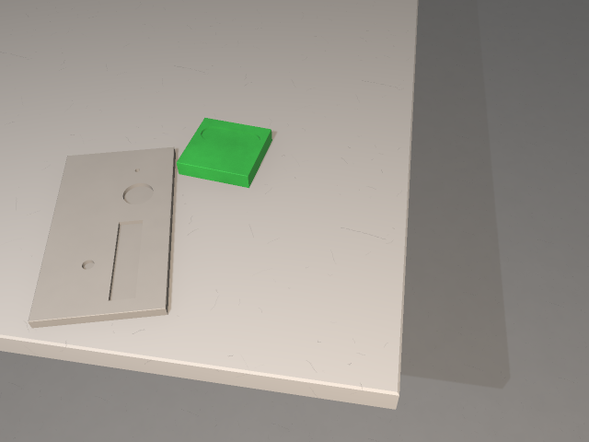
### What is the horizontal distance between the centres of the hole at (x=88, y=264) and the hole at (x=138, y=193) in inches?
roughly 4 in

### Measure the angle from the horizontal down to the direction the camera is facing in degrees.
roughly 48 deg

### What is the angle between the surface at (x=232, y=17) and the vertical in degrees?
roughly 90 deg

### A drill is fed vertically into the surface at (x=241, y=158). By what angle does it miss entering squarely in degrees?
roughly 0 deg

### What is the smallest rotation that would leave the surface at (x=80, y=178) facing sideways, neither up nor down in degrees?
roughly 90 deg

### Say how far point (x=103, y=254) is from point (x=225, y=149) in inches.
roughly 7 in

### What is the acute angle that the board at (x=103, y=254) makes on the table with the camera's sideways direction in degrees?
roughly 84 deg

